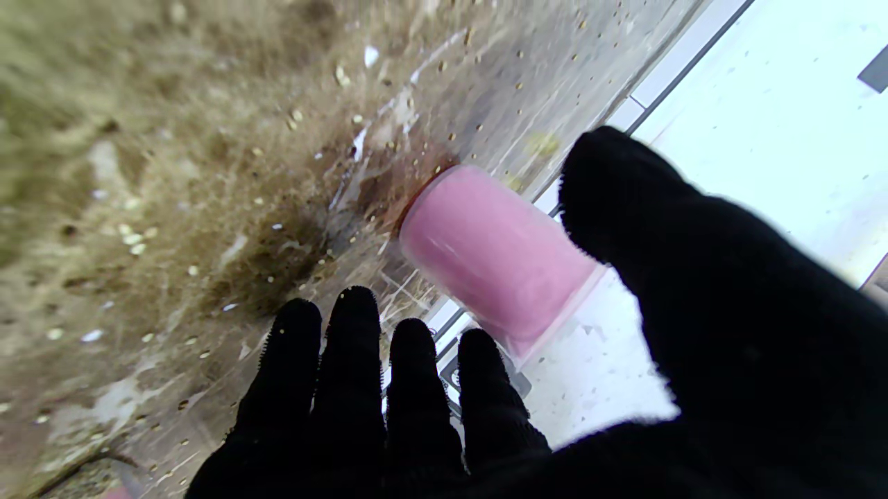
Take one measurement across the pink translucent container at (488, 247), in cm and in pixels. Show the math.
True size ≈ 5.4 cm
Edges: (454, 298), (539, 210)
Size in the image = √((539 − 454)² + (298 − 210)²) = 122 px
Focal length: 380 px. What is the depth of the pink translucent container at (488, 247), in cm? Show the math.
Distance = focal length × true size / size in the image = 380 × 5.4 / 122 = 16.8 cm
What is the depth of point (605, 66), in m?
0.28
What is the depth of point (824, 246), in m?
0.45
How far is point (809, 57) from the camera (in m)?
0.48
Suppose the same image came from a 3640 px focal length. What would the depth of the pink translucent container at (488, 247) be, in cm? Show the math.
Distance = focal length × true size / size in the image = 3640 × 5.4 / 122 = 161.1 cm
